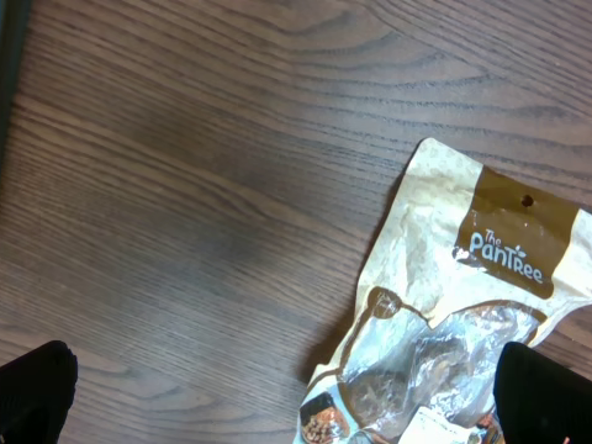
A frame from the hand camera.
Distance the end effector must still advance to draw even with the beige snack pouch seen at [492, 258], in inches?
~5.5 in
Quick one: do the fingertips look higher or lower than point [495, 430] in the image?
higher
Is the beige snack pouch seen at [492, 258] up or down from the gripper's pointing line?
down
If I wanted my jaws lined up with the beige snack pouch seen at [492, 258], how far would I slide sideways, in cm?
right by 13.0 cm
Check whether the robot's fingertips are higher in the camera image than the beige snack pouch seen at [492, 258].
no
